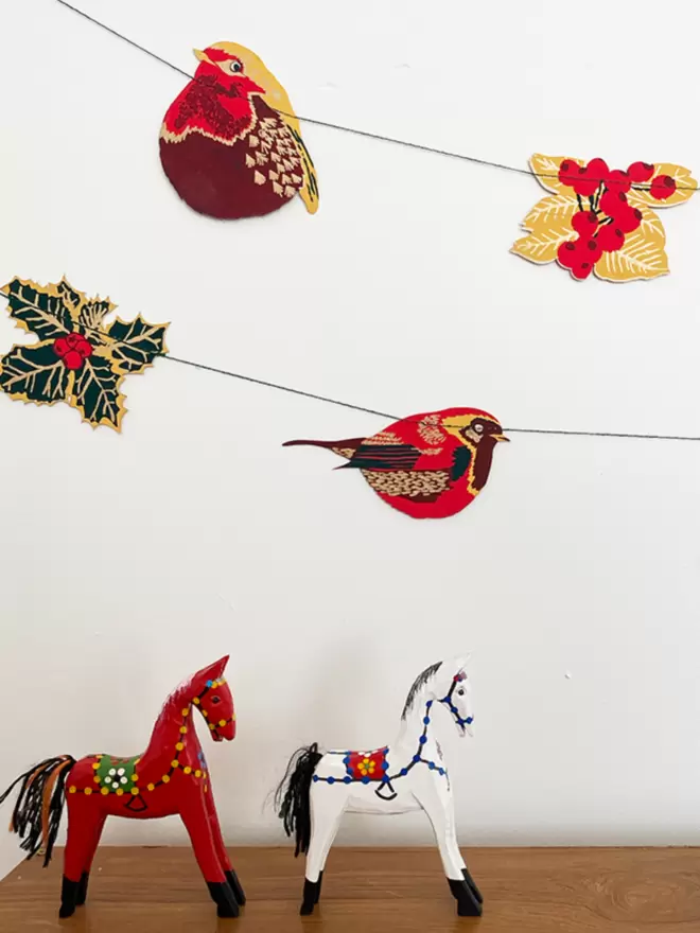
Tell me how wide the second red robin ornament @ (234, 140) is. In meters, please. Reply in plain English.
Side to side, the width of the second red robin ornament @ (234, 140) is about 0.109 m.
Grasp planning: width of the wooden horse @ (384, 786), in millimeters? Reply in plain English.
The real width of the wooden horse @ (384, 786) is roughly 156 mm.
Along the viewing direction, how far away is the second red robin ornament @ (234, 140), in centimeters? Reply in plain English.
The distance from the camera to the second red robin ornament @ (234, 140) is 89.6 cm.
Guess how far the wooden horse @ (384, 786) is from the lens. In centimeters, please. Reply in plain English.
Along the camera's viewing axis, the wooden horse @ (384, 786) is 79.0 cm out.
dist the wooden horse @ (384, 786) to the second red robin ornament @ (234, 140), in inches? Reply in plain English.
Measured in 3D, the distance from the wooden horse @ (384, 786) to the second red robin ornament @ (234, 140) is 19.5 in.
